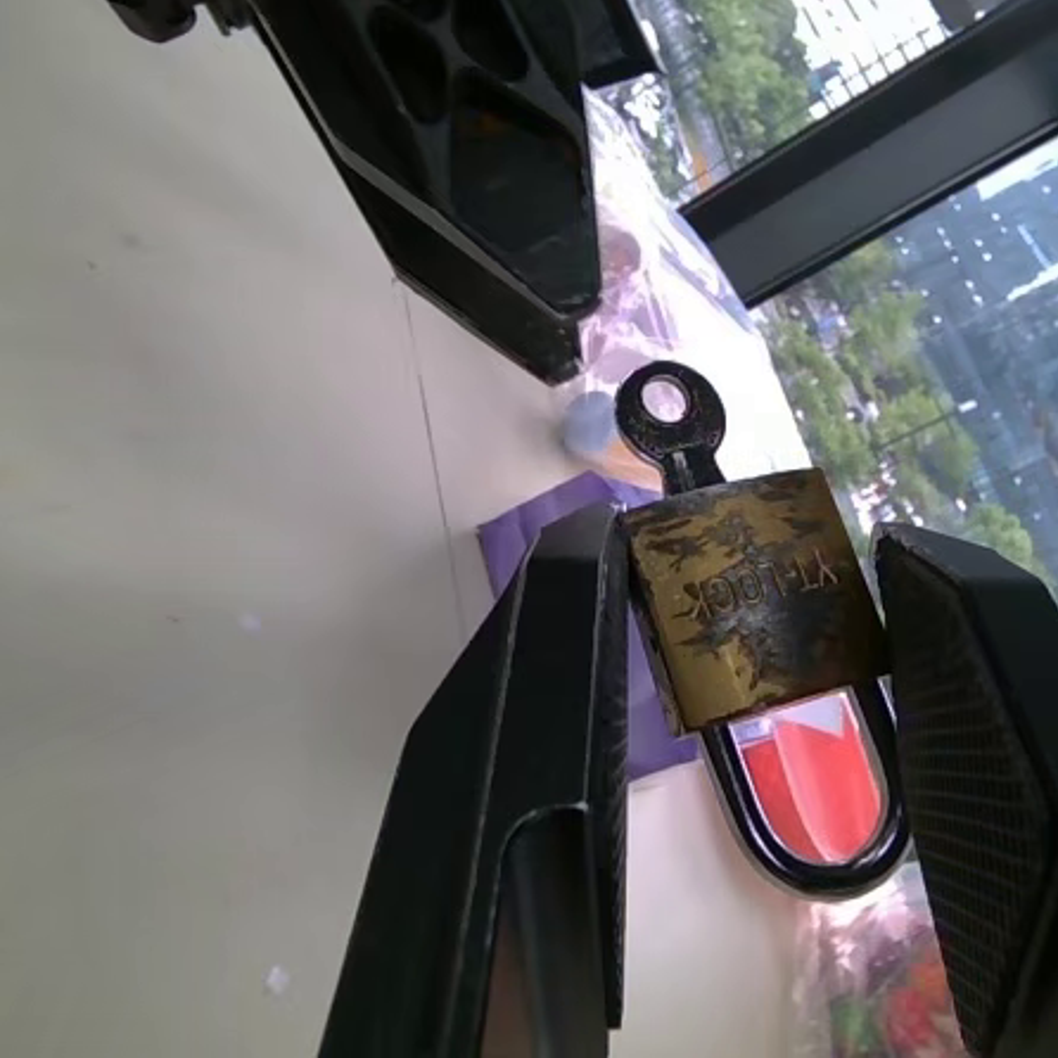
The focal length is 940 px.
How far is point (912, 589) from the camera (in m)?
0.087
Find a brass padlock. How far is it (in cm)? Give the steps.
Position in the image: (753, 594)
Edge pixels: (645, 624), (857, 563)
Size in the image = √((857 − 645)² + (624 − 563)²) = 221 px
True size ≈ 2.4 cm
Distance = focal length × true size ÷ size in the image = 940 × 2.4 ÷ 221 = 10.2 cm
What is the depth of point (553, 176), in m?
0.101
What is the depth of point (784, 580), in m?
0.099
